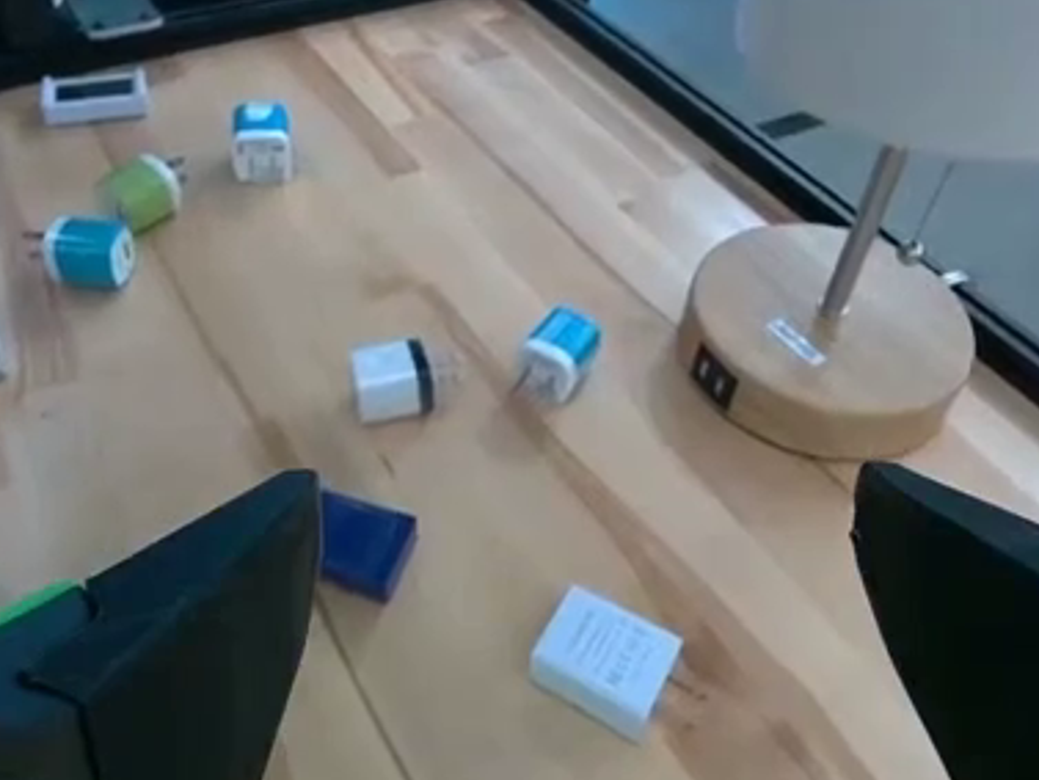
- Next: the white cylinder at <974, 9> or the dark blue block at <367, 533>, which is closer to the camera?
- the white cylinder
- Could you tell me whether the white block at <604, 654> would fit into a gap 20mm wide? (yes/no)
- no
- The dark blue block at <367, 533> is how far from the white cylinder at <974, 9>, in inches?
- approx. 10.9in
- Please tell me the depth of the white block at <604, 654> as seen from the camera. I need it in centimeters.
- approx. 32.3cm
